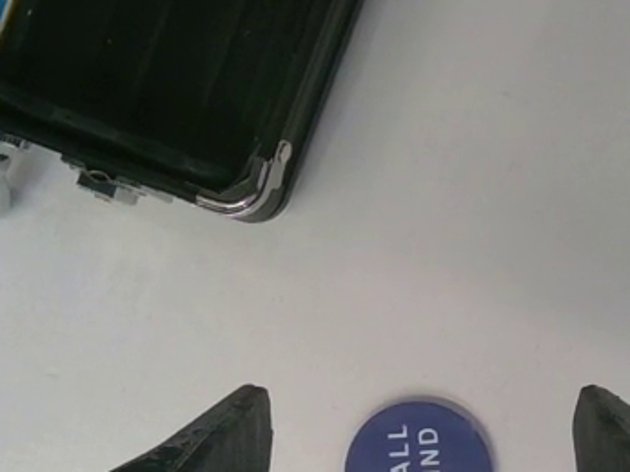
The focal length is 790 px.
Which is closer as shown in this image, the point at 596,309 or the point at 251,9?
the point at 596,309

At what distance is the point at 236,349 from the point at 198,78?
0.088m

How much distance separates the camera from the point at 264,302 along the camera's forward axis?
10.53 inches

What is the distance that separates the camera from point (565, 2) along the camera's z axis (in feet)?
0.819

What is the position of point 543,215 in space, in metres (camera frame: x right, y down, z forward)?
(0.073, -0.007, 0.244)

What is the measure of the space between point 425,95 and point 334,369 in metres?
0.095

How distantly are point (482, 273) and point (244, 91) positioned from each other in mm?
93

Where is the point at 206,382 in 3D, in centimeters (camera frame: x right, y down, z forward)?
(-3.6, 5.0, 27.0)

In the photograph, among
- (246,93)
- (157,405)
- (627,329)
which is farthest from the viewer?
(157,405)

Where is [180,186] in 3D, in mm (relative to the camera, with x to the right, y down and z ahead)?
(-38, -14, 242)

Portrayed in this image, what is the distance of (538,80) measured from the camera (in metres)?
0.249

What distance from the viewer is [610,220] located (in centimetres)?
23.7

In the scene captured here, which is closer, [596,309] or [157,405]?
[596,309]

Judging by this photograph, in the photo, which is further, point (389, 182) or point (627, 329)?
point (389, 182)

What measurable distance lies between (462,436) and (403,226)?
7.1 centimetres

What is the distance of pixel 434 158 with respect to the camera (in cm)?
25.6

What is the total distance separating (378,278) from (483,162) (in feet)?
0.167

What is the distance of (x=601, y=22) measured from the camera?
24.5 cm

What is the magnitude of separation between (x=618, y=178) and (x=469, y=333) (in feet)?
0.222

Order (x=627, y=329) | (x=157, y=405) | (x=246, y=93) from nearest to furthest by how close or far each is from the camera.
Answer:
(x=627, y=329) < (x=246, y=93) < (x=157, y=405)

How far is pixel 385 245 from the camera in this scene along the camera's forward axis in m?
0.258

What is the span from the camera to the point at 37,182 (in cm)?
29.7

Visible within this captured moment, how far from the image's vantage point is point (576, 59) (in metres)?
0.247
